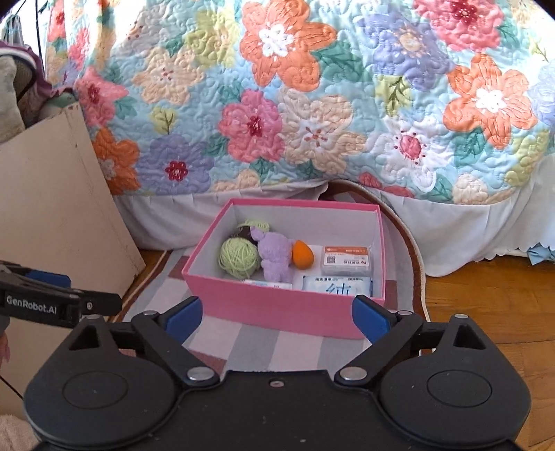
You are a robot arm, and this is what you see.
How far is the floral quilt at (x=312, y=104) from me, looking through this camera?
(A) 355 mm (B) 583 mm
(A) 355 mm

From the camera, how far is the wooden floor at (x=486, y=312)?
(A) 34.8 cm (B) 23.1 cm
(A) 34.8 cm

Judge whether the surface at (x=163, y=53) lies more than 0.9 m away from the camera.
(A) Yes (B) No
(B) No

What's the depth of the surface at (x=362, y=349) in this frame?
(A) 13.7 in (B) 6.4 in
(A) 13.7 in

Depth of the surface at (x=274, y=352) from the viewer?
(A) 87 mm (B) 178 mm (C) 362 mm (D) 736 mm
(C) 362 mm

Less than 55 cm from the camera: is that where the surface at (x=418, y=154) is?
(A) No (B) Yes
(B) Yes

